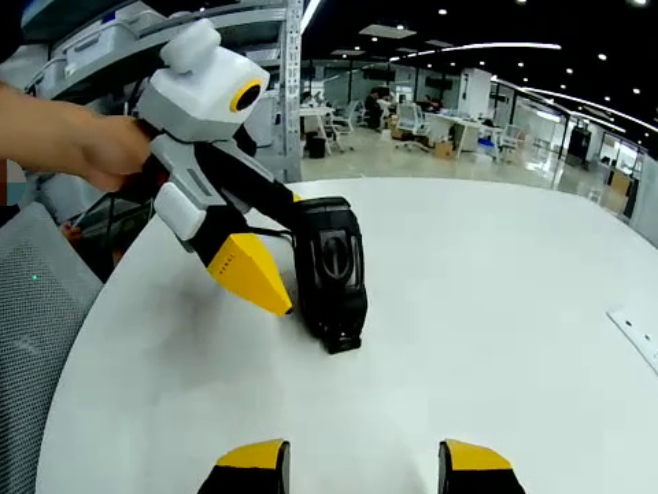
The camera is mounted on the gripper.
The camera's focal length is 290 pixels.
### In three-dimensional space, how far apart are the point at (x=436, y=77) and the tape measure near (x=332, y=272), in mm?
6625mm.

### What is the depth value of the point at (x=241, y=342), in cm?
20cm.

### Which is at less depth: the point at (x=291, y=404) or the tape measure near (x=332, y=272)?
The point at (x=291, y=404).

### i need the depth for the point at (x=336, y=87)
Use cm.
533cm.

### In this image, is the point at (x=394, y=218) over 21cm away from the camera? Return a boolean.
True

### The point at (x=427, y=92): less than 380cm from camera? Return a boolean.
False

